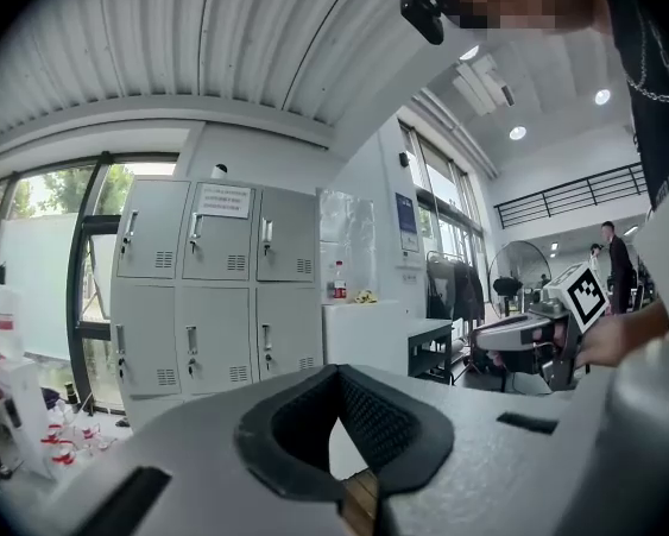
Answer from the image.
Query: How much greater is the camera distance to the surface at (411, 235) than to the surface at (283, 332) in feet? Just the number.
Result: 4.1
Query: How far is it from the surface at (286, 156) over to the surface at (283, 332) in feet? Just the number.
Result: 4.6
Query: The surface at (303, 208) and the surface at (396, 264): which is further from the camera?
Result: surface at (396, 264)
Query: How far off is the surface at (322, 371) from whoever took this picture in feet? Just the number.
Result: 0.3
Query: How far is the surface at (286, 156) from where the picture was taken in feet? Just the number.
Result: 4.6
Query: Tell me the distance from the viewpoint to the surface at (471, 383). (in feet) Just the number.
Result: 4.6
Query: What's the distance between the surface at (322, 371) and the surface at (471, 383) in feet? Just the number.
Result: 7.5
